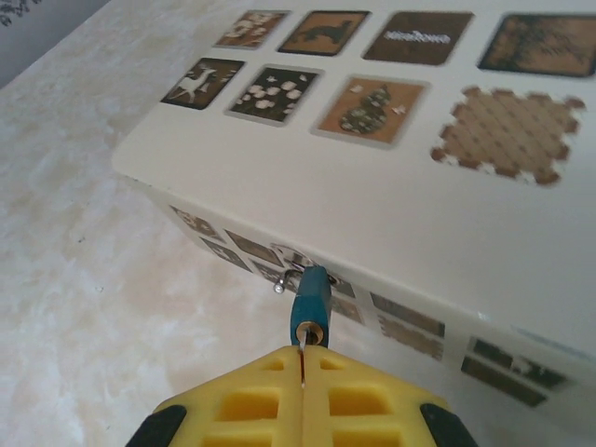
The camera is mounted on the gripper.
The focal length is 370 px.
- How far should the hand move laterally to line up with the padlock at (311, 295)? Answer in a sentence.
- The arm's lateral step to align the jaws with the padlock at (311, 295) is 3 millimeters to the right.
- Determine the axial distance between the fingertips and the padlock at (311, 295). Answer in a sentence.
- The approach depth from the fingertips to the padlock at (311, 295) is about 18 millimeters.
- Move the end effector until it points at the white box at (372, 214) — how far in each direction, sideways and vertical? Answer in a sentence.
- The alignment correction needed for the white box at (372, 214) in the gripper's frame is 25 millimeters to the right and 23 millimeters up.
